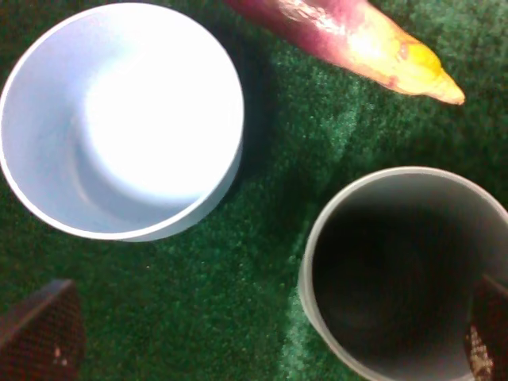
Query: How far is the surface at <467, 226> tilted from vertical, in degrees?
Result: 1
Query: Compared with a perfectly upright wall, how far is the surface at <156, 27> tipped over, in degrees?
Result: 3
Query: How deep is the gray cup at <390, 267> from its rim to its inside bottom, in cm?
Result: 10
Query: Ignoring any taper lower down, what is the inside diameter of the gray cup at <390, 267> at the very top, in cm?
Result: 6
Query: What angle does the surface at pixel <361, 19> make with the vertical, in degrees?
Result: 84
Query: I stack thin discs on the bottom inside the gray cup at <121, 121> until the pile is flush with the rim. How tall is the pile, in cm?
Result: 6
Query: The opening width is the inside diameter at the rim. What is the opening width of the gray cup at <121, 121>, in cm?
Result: 10
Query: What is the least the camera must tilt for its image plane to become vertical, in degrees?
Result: 78
